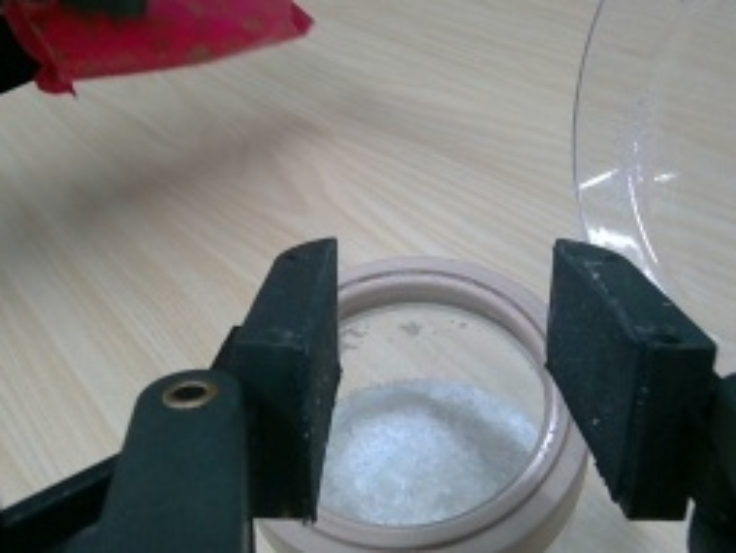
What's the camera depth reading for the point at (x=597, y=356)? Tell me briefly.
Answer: The scene depth at the point at (x=597, y=356) is 8 cm.
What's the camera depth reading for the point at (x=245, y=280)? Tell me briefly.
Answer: The scene depth at the point at (x=245, y=280) is 30 cm.
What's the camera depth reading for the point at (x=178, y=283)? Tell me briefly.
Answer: The scene depth at the point at (x=178, y=283) is 31 cm.
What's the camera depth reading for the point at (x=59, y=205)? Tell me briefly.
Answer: The scene depth at the point at (x=59, y=205) is 37 cm.
